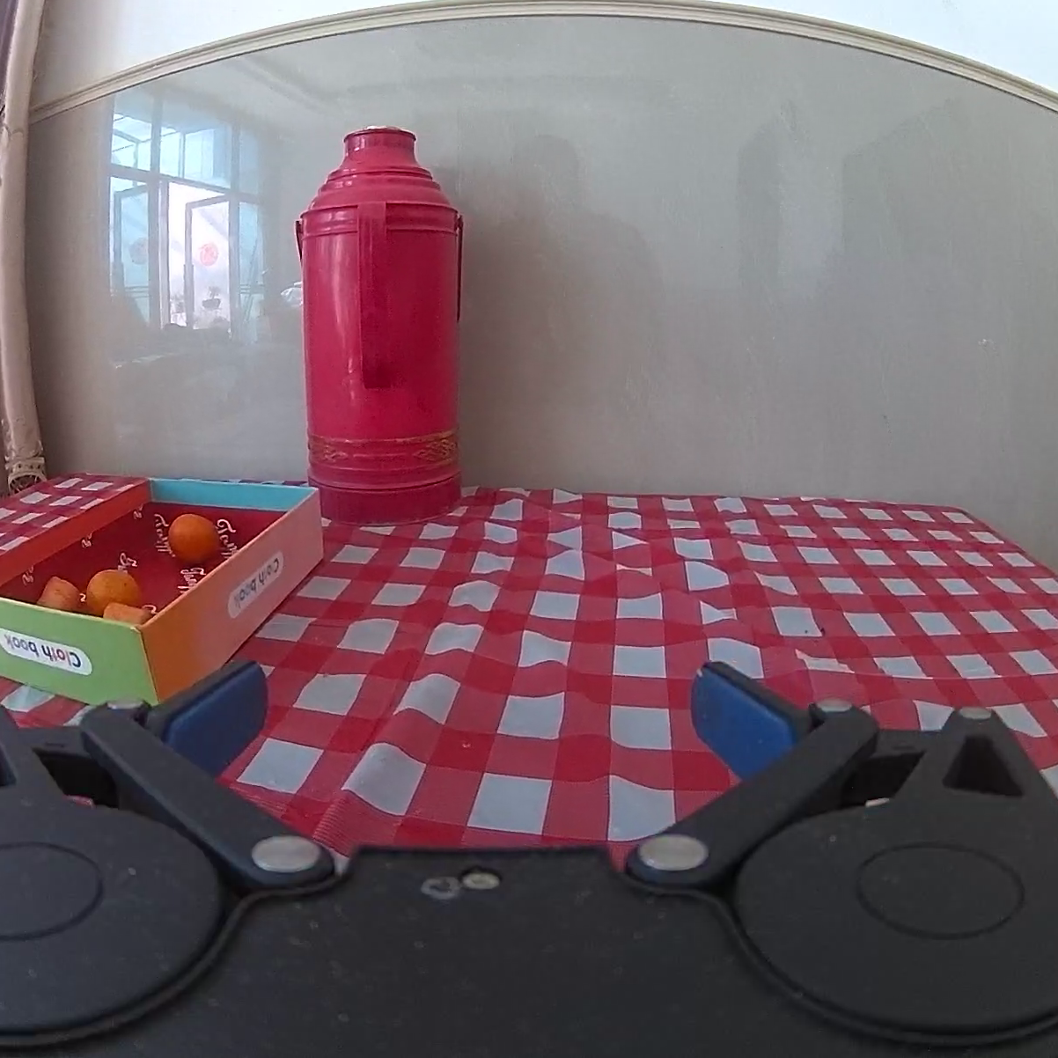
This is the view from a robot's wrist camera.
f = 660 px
If the orange fruit at pixel (113, 587) were spun around to face directly toward the red thermos flask, which side of the picture would it be facing, right or left?
Right.
If a card slides sideways across the lens and the orange fruit at pixel (113, 587) is still visible after the red thermos flask is hidden, which side did the card come from, left or right?
Right.
Suppose a toy car drives from the box at pixel (90, 658) straight to the photo's left side. Does it have to cross the middle of the photo?
No.
